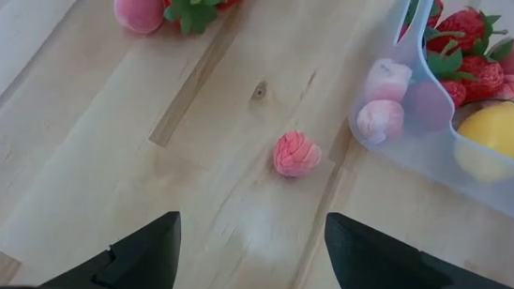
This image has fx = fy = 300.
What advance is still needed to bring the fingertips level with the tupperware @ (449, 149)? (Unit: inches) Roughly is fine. About 3 inches
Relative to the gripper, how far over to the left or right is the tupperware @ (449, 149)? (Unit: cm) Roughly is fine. Right 12 centimetres
